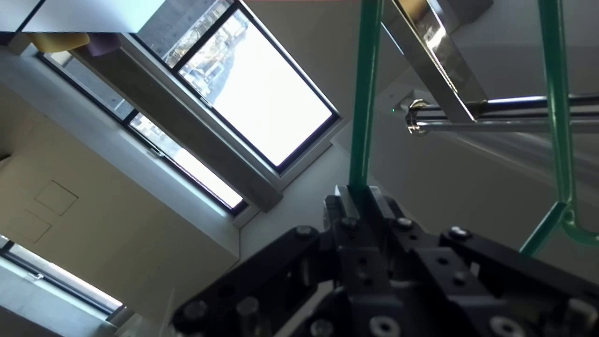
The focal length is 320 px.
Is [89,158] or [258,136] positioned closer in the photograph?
[89,158]

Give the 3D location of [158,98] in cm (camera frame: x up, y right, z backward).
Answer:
(64.3, -125.4, -295.8)

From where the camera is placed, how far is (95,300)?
12.391 feet

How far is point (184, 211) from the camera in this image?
3085 mm

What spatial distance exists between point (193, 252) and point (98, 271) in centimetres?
88.5

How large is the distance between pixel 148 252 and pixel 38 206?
38.42 inches

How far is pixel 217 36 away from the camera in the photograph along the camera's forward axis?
325.7cm

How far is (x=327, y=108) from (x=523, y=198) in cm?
267.3

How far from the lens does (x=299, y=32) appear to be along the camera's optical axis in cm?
316.5

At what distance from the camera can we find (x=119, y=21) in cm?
221.0

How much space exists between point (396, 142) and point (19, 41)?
3355 mm

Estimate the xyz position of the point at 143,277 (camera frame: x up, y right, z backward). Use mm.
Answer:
(-1079, -1487, -3150)

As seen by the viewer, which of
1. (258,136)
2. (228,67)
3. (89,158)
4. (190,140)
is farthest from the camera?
(258,136)

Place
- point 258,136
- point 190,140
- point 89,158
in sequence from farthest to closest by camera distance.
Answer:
1. point 258,136
2. point 190,140
3. point 89,158

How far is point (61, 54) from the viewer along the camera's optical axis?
3.094m

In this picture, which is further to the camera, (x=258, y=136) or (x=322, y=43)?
(x=258, y=136)

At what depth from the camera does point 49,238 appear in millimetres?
2844

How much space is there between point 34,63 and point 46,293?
2.431 meters

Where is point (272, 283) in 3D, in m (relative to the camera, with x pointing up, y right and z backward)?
(-0.035, -0.007, -0.097)

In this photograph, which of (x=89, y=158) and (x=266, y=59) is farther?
(x=266, y=59)

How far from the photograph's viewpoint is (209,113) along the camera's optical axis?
10.722 ft

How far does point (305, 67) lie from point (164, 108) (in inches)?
56.86

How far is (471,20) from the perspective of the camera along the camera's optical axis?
3331mm
